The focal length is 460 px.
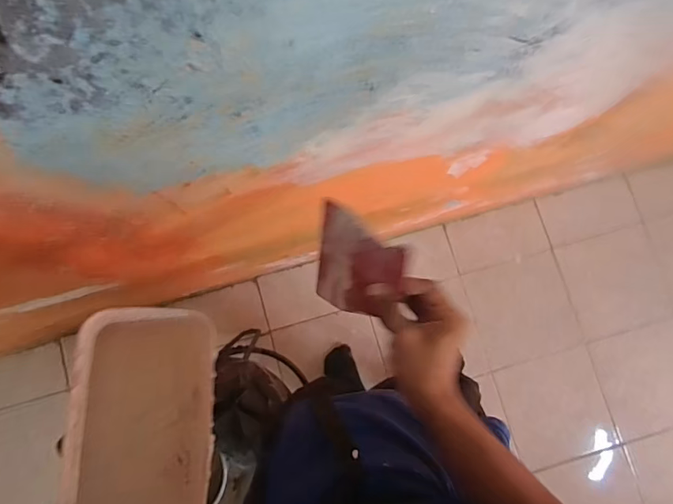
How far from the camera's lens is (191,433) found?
45.4cm

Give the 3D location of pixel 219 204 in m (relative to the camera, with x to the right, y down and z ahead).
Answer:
(-0.143, -0.059, 0.573)

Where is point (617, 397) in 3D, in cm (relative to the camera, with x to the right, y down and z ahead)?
(84.5, 43.4, 134.2)

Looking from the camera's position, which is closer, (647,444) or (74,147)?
(74,147)

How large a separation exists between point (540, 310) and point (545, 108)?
968mm

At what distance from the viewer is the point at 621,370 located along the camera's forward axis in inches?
53.13

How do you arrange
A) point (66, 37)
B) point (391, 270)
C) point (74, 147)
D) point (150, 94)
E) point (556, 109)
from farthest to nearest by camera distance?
point (556, 109), point (391, 270), point (74, 147), point (150, 94), point (66, 37)

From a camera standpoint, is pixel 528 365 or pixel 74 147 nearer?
pixel 74 147

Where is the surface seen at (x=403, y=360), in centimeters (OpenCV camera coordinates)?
(6.1, 9.7, 40.6)

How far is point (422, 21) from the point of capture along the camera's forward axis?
29.9 centimetres

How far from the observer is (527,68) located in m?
0.413

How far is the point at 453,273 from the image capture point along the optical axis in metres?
1.394

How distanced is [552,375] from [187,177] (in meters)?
1.270

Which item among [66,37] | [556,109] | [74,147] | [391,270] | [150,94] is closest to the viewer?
[66,37]

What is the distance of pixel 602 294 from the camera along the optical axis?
136.3 cm

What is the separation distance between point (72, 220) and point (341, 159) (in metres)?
0.290

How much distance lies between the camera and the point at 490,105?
19.14 inches

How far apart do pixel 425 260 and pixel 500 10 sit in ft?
3.628

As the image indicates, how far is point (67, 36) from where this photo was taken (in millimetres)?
234

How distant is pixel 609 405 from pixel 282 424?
117.4cm

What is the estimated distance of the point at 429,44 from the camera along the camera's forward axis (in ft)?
1.077

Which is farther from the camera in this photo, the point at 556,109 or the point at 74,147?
the point at 556,109

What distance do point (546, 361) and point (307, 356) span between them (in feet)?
2.350
